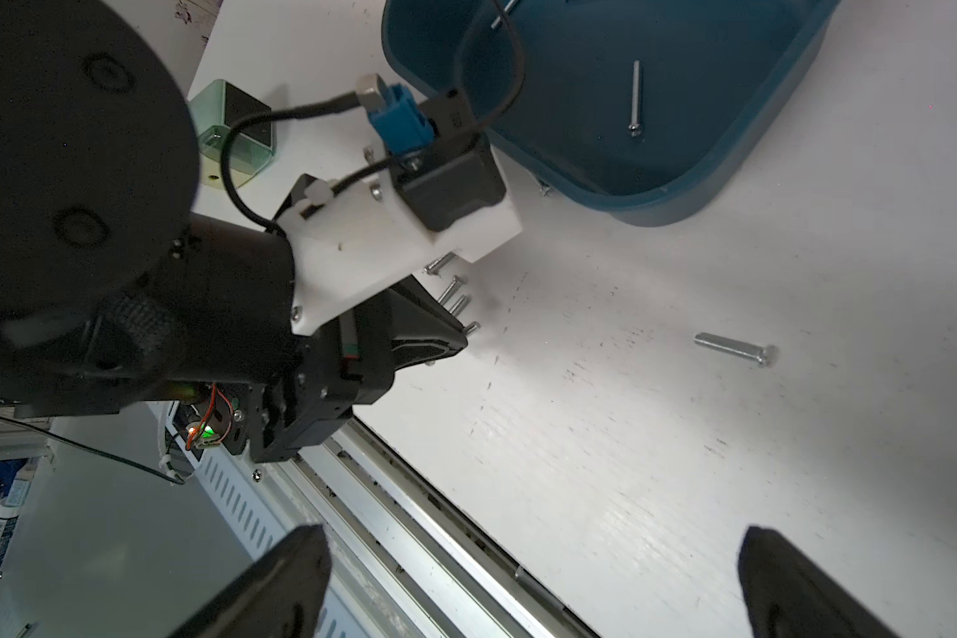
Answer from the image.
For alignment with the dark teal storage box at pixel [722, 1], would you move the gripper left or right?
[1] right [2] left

[1]

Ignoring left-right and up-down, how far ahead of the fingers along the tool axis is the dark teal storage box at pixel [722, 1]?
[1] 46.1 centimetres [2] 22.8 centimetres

[2]

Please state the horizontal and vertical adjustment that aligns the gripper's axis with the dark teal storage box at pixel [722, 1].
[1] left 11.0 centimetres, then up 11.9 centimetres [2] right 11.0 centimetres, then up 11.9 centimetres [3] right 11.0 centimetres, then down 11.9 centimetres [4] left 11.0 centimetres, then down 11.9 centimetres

[2]

